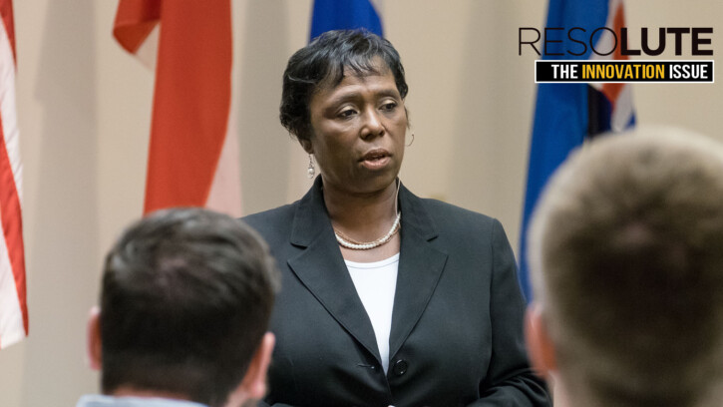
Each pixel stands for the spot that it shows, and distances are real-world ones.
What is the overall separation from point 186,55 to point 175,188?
49 centimetres

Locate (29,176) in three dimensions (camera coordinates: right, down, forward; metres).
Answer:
(-1.28, -0.11, 6.59)

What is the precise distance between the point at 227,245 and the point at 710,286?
658 millimetres

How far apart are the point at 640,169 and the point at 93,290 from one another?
207 inches

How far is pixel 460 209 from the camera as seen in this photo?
4.51 meters

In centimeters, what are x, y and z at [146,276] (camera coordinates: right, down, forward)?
(-25, 9, 198)

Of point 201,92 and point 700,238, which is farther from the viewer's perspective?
point 201,92

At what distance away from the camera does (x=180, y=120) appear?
6.01m

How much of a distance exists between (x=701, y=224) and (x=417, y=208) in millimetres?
2780

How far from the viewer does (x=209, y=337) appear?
1968mm

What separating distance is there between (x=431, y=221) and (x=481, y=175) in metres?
2.82

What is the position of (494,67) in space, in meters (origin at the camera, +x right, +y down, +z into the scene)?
(0.55, -0.57, 7.12)

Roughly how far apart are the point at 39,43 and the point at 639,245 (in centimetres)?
518

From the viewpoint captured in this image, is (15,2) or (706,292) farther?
(15,2)

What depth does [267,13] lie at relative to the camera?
693 centimetres

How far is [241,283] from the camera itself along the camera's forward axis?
203cm

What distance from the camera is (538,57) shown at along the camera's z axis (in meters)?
7.04

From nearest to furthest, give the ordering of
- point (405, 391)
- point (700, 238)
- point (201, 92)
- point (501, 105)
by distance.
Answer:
point (700, 238), point (405, 391), point (201, 92), point (501, 105)

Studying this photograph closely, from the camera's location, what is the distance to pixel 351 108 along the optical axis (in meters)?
4.31

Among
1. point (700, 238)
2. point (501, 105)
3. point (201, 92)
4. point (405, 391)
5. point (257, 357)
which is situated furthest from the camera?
point (501, 105)

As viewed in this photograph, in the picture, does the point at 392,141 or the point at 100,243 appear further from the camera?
the point at 100,243

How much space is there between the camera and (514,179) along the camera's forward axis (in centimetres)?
720

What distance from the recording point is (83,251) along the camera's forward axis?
22.0ft
